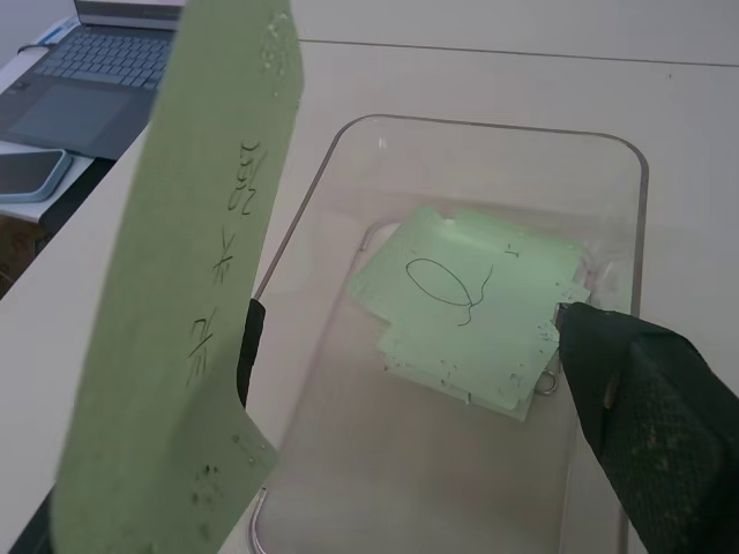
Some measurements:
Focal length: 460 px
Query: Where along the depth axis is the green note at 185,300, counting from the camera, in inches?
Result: 2.7 in.
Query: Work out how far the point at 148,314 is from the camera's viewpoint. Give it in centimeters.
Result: 6.0 cm.
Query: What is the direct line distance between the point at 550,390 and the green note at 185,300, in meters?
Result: 0.176 m.
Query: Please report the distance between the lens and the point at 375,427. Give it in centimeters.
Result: 21.1 cm.
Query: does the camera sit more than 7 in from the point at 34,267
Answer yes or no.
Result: Yes.
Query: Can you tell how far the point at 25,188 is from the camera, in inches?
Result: 16.9 in.
